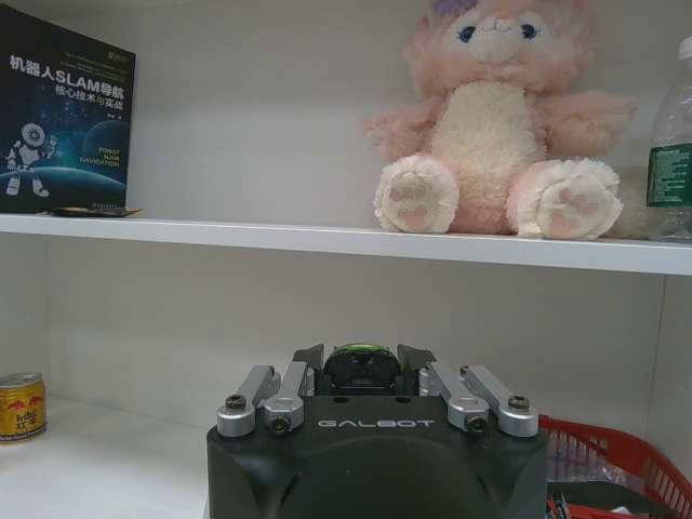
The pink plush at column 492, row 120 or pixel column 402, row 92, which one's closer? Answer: The pink plush at column 492, row 120.
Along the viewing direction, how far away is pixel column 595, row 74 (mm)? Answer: Roughly 480 mm.
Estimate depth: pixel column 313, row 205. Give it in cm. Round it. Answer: Roughly 60 cm.
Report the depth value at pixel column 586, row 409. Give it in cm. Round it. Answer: Roughly 52 cm.
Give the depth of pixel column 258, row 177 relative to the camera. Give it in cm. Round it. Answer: Roughly 62 cm.
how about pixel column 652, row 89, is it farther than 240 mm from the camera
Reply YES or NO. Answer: YES.
